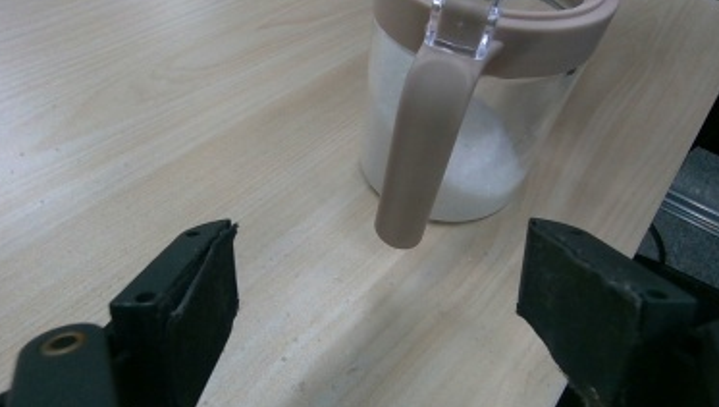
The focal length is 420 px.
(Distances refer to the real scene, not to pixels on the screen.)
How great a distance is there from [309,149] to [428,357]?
11.9cm

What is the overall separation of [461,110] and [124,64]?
0.23 m

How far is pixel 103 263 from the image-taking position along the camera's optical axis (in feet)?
0.54

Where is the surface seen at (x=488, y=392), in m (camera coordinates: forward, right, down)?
(0.146, 0.045, 0.066)

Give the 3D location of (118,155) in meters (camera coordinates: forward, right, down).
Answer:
(0.203, -0.119, -0.024)

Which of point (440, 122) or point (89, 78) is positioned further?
point (89, 78)

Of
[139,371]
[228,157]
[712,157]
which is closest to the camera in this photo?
[139,371]

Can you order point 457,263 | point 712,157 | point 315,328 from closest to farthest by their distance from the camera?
1. point 315,328
2. point 457,263
3. point 712,157

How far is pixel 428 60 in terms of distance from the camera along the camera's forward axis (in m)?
0.11

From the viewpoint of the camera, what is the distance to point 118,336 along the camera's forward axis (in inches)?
2.43

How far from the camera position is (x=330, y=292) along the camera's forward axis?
6.54 inches

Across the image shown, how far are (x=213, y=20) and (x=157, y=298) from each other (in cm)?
28.2

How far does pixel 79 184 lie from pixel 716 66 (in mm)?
412

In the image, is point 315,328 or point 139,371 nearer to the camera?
point 139,371

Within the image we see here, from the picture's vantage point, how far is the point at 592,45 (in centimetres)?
13.3

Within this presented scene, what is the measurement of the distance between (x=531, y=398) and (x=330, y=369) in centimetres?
7.1

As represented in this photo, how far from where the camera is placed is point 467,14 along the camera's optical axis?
10.8 cm

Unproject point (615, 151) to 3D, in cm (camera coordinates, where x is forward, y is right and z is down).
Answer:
(23.7, 14.3, -2.9)

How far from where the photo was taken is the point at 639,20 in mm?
347

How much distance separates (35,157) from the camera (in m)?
0.20

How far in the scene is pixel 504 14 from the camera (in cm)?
12.0

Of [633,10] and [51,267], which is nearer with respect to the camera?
[51,267]
